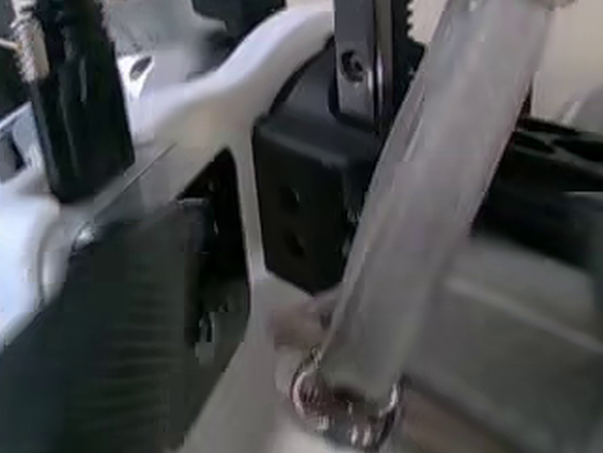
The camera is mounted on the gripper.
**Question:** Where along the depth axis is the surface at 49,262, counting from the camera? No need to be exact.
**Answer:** About 11 centimeters from the camera.

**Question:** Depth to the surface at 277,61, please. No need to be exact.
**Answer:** Close to 15 centimeters.

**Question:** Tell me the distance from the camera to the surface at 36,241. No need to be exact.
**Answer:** Around 11 centimeters.

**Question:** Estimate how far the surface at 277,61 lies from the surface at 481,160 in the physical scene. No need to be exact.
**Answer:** The distance is about 6 centimeters.

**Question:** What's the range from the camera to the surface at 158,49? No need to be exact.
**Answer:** 19 centimeters.

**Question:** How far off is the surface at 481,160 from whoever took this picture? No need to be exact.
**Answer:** The camera is 10 centimeters from the surface at 481,160.

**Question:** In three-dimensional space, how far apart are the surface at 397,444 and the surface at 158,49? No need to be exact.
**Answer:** 12 centimeters

